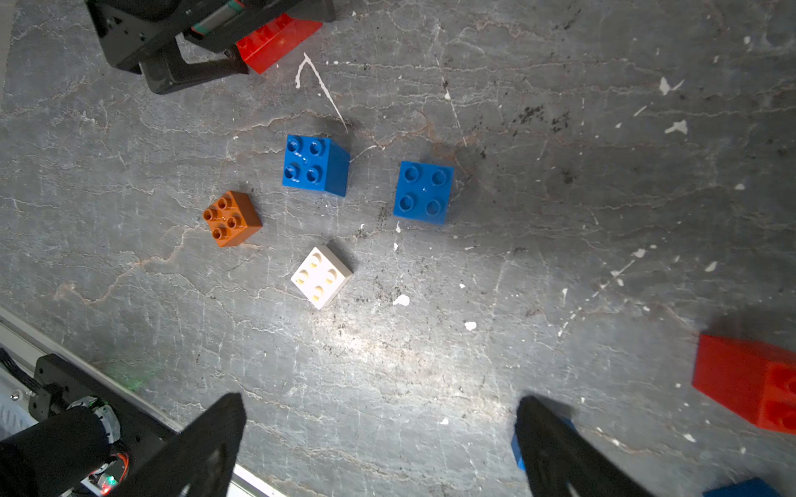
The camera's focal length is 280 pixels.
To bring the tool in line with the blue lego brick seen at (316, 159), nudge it left.
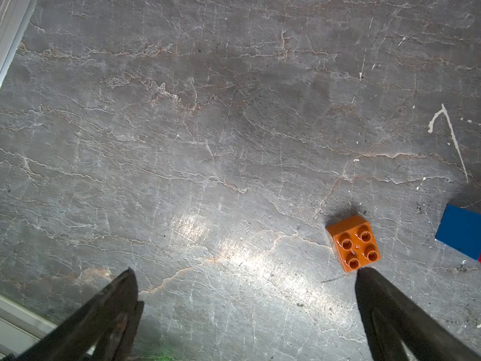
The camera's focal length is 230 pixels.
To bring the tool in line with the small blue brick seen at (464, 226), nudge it right.
